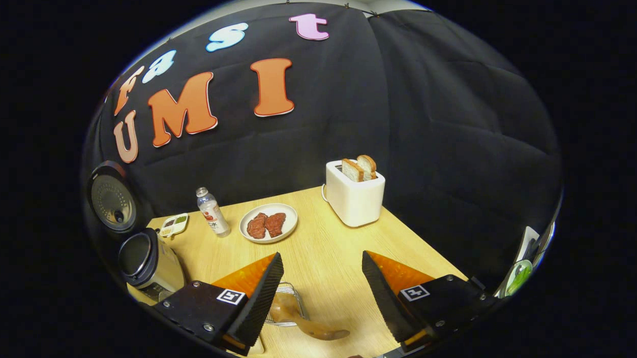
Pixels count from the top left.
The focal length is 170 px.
In terms of distance to the camera, between the point at column 436, row 92 and the point at column 228, row 261 the larger belongs to the point at column 436, row 92.
Measured in 3D, the distance from the point at column 310, row 202 to the point at column 323, row 304 is forty-two centimetres.
The camera sees the point at column 310, row 202 at a depth of sixty centimetres.
Straight-line distance, the point at column 241, row 214 to the point at column 228, row 261: twenty-five centimetres.
The camera sees the point at column 299, row 61 at a depth of forty-nine centimetres.
The depth of the point at column 323, row 304 is twenty-three centimetres.
The point at column 241, row 214 sits fifty-seven centimetres from the camera.
